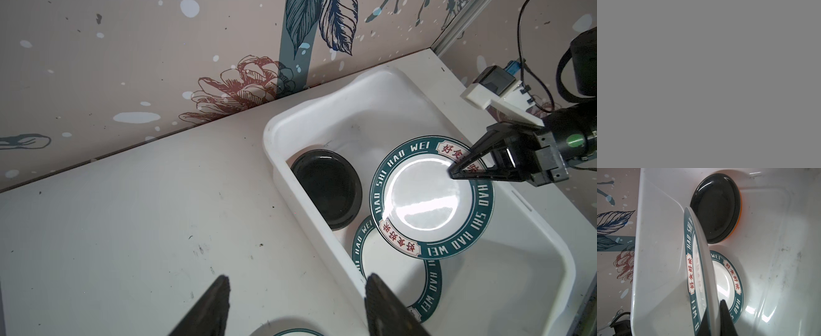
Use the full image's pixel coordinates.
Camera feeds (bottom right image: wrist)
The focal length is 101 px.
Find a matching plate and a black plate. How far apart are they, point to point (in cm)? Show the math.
Matching plate: pixel (725, 277), depth ≈ 24.8 cm
Black plate: pixel (716, 208), depth ≈ 24.2 cm
Difference across the image ≈ 15.8 cm
Depth difference = 24.8 - 24.2 = 0.6 cm
Total distance = √(difference across the image² + depth difference²) = √(15.8² + 0.6²) = 15.8 cm
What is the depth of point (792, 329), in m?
0.172
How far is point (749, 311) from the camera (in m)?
0.219
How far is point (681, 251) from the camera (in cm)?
30.6
